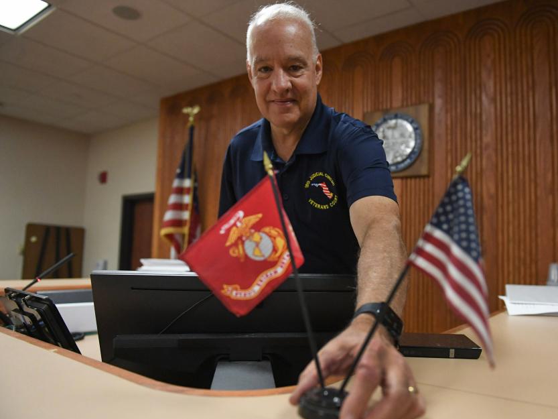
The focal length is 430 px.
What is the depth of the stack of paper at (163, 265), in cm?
296.3
